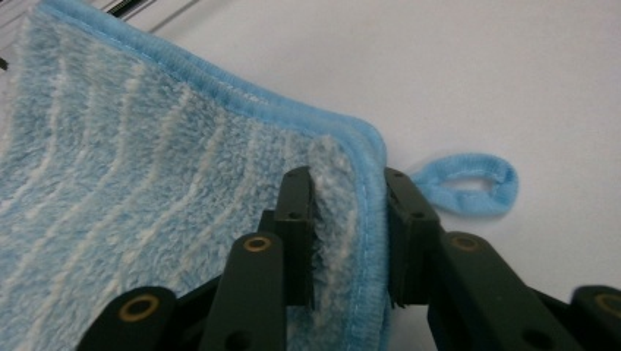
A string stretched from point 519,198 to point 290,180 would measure 77 mm.
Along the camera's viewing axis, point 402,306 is 77 mm out.
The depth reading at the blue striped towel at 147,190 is 121 mm.
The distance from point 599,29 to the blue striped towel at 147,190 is 186 mm.
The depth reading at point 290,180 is 93 mm.
